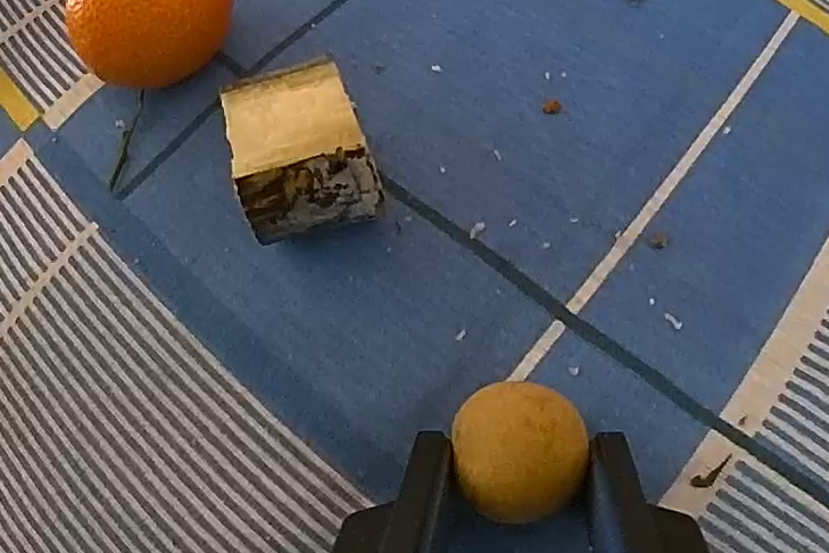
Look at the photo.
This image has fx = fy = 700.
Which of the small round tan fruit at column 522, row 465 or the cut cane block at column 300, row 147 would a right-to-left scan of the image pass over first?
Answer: The small round tan fruit
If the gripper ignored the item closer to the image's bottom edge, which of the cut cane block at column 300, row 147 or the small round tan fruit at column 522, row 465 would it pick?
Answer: The cut cane block
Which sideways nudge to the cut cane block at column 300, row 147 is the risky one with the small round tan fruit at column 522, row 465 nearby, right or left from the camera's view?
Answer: Right
